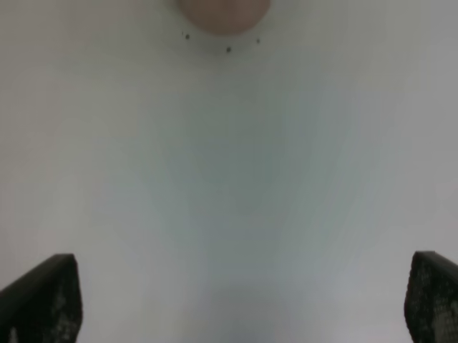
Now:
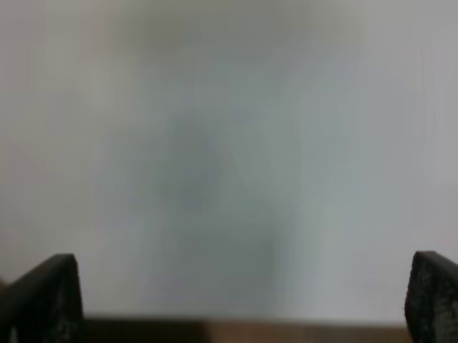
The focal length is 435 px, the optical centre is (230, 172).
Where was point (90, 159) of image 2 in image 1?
[101, 311]
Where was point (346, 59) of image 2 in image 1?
[384, 211]
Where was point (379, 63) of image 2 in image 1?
[422, 217]
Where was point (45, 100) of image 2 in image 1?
[52, 245]
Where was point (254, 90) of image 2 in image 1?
[278, 241]
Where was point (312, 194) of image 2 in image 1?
out of view
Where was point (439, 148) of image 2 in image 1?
out of view
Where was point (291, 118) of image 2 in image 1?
[317, 274]
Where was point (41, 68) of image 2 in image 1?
[46, 209]
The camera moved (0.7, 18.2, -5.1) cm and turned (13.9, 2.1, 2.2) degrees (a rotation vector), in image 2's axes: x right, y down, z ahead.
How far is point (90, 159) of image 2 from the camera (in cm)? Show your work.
Same point in image 1: (101, 311)
Lens distortion: small
Corrected for the turn = (101, 311) rotated by (-13.9, -2.1, -2.2) degrees = (75, 449)
Shift in y = 449 - 159 = 290 px
Pixels from centre = 449 - 172 = 277 px
Depth = (focal length * move down - pixels from centre * move ahead) / shift = (435 * 18.2 - 277 * (-5.1)) / 290 = (7917 - (-1412.7)) / 290 = 9329.7 / 290 = 32.2 cm
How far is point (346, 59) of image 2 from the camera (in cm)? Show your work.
Same point in image 1: (384, 211)
Lens distortion: small
Corrected for the turn = (384, 211) rotated by (-13.9, -2.1, -2.2) degrees = (377, 315)
Shift in y = 315 - 59 = 256 px
Pixels from centre = 315 - 172 = 143 px
Depth = (focal length * move down - pixels from centre * move ahead) / shift = (435 * 18.2 - 143 * (-5.1)) / 256 = (7917 - (-729.3)) / 256 = 8646.3 / 256 = 33.8 cm
